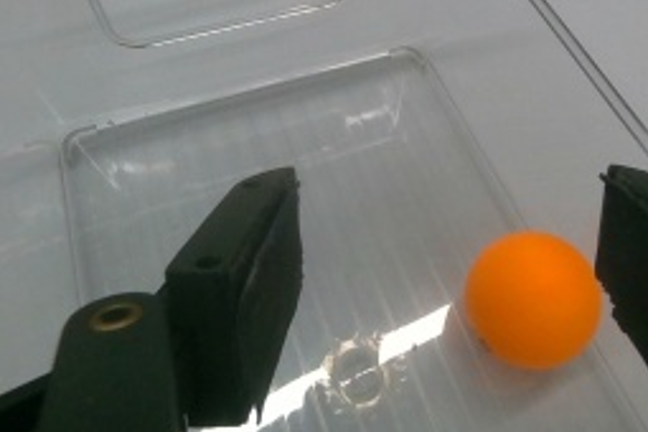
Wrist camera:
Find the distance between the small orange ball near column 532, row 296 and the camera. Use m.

0.154 m

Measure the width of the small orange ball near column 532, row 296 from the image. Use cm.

4.0 cm

